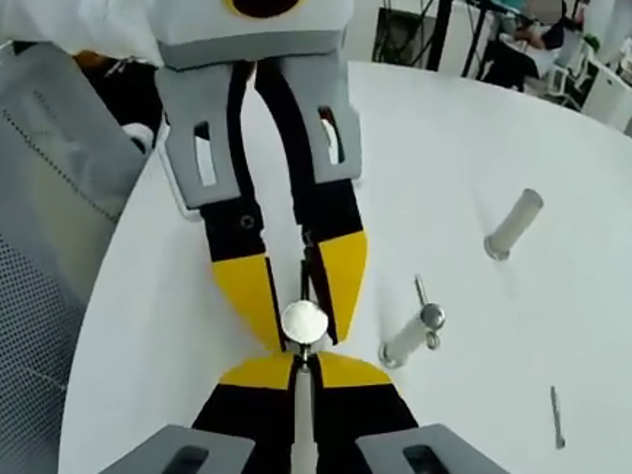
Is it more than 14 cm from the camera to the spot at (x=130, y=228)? yep
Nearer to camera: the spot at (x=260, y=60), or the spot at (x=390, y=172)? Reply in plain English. The spot at (x=260, y=60) sits closer.
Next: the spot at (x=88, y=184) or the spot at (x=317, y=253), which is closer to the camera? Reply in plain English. I'd say the spot at (x=317, y=253).
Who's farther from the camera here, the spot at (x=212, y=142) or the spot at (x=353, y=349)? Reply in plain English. It's the spot at (x=353, y=349).
